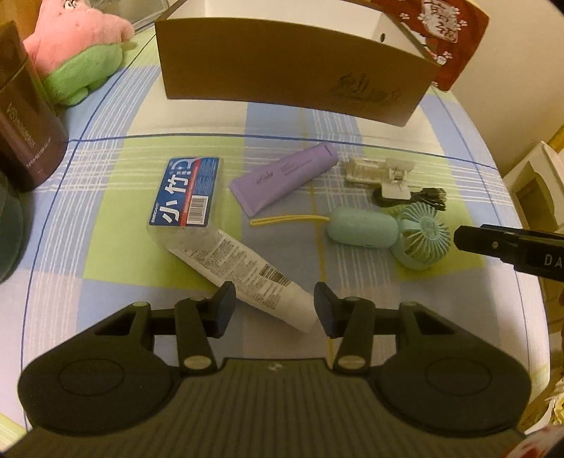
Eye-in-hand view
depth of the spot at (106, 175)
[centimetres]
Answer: Around 24.2 cm.
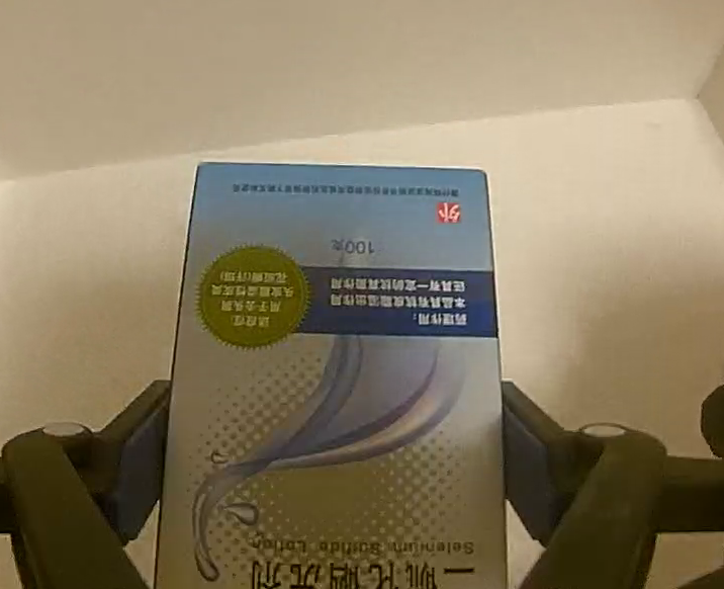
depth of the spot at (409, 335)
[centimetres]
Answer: Around 14.0 cm.
